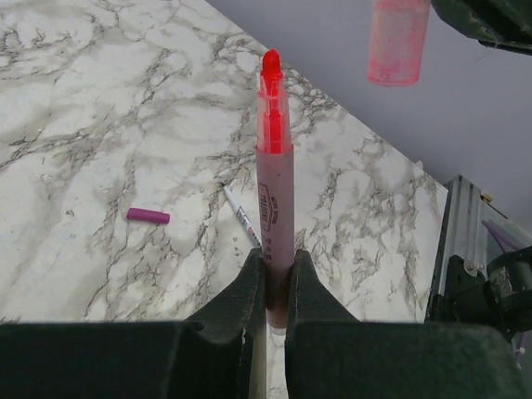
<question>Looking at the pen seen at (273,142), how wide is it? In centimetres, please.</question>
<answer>~1.0 cm</answer>
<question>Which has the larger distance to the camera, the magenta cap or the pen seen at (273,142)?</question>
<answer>the magenta cap</answer>
